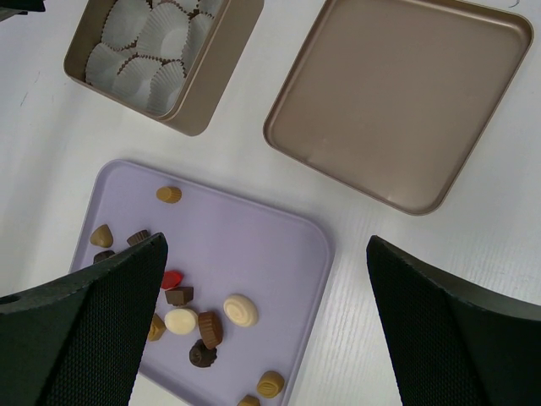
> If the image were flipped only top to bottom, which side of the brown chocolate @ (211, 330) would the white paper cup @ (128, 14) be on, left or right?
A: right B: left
B
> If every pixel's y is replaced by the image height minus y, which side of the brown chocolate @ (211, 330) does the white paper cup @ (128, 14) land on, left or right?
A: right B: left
B
